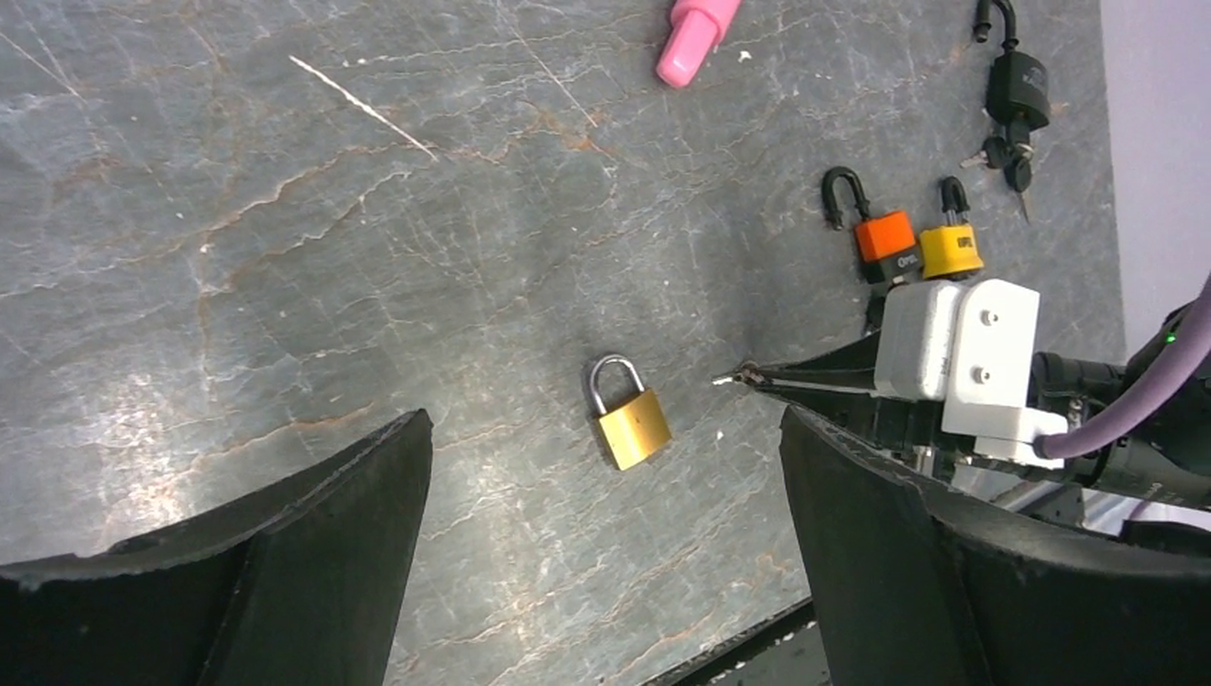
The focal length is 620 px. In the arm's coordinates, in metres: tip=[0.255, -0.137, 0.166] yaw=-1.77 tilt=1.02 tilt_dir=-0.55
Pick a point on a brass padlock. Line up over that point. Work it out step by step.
Brass padlock: at (633, 425)
Spot straight below the gripper: (443, 398)
Error right in the picture ≈ 0.095 m
Error up in the picture ≈ -0.016 m
Picture right, in the arm's axes = (cos(yaw), sin(yaw)) = (cos(-1.77), sin(-1.77)) = (-0.198, -0.980)
Picture up, in the arm's axes = (-sin(yaw), cos(yaw)) = (0.980, -0.198)
Move = error right × picture right + error up × picture up = 0.095 × (-0.198, -0.980) + (-0.016) × (0.980, -0.198) = (-0.034, -0.090) m
Goal = tip + move = (0.255, -0.137) + (-0.034, -0.090) = (0.221, -0.227) m
Length of the move = √((-0.034)² + (-0.090)²) = 0.096 m
Already lined up (within 0.02 m)? 0.096 ≥ 0.02, so no
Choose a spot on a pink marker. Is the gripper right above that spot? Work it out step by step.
Pink marker: at (687, 46)
Spot straight below the gripper: (443, 398)
Error right in the picture ≈ 0.120 m
Error up in the picture ≈ 0.185 m
Picture right, in the arm's axes = (cos(yaw), sin(yaw)) = (cos(-1.77), sin(-1.77)) = (-0.198, -0.980)
Picture up, in the arm's axes = (-sin(yaw), cos(yaw)) = (0.980, -0.198)
Move = error right × picture right + error up × picture up = 0.120 × (-0.198, -0.980) + 0.185 × (0.980, -0.198) = (0.158, -0.154) m
Goal = tip + move = (0.255, -0.137) + (0.158, -0.154) = (0.413, -0.291) m
Length of the move = √(0.158² + (-0.154)²) = 0.221 m
Lined up (within 0.02 m)? 0.221 ≥ 0.02, so no
